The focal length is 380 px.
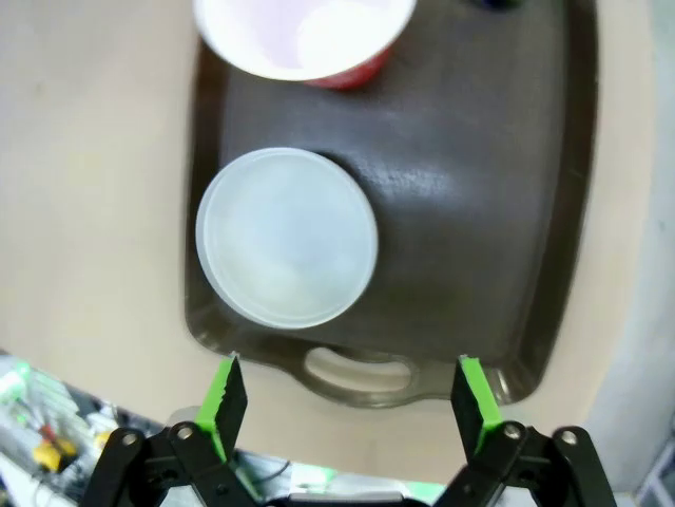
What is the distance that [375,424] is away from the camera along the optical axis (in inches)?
12.48

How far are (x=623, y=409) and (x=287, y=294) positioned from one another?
4.904 feet

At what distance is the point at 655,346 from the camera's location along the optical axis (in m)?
1.022

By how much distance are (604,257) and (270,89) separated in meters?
0.291

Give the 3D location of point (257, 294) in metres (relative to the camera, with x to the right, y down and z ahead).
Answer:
(-0.062, 0.025, 0.288)

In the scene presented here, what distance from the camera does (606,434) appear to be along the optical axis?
1.134 m

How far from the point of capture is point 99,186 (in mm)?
304

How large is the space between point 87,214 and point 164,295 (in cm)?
11.5

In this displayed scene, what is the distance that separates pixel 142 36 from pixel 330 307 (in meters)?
0.285

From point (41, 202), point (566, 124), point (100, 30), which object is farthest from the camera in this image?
point (41, 202)

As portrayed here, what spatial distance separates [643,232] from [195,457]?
339 mm

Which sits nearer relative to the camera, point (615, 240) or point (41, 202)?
point (615, 240)

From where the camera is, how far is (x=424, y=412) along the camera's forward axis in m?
0.307

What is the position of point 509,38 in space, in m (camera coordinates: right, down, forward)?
(0.124, -0.161, 0.224)

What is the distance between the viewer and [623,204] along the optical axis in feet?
0.795

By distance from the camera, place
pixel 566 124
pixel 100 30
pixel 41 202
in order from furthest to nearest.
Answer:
pixel 41 202, pixel 100 30, pixel 566 124

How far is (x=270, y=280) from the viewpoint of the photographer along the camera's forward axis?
0.289 metres

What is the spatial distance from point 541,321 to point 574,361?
2.63 inches

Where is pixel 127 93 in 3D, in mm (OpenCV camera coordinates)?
(-185, -147, 277)

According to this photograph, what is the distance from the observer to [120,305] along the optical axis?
1.089ft

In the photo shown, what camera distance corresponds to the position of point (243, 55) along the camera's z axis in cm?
15.7

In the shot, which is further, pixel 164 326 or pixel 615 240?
pixel 164 326

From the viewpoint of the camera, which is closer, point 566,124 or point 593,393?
point 566,124
